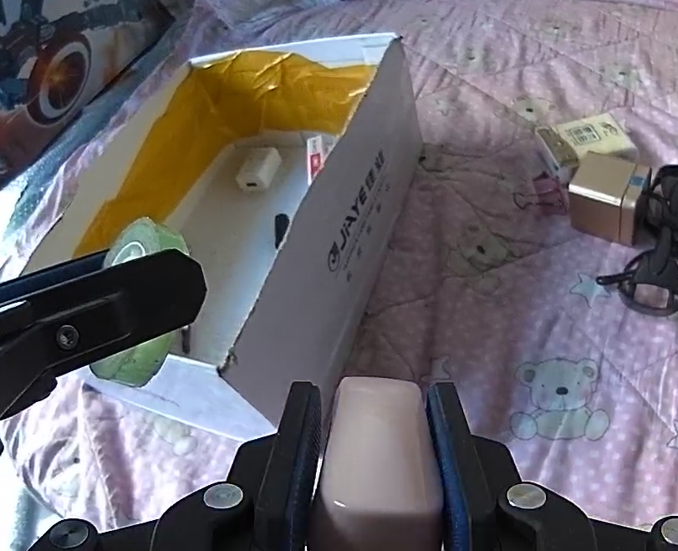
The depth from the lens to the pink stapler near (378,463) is 9.2 centimetres.
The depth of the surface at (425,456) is 9.5 centimetres.
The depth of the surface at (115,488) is 33.0 centimetres.
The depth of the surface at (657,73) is 44.5 centimetres.
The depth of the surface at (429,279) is 37.3 centimetres.
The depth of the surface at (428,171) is 45.1 centimetres.
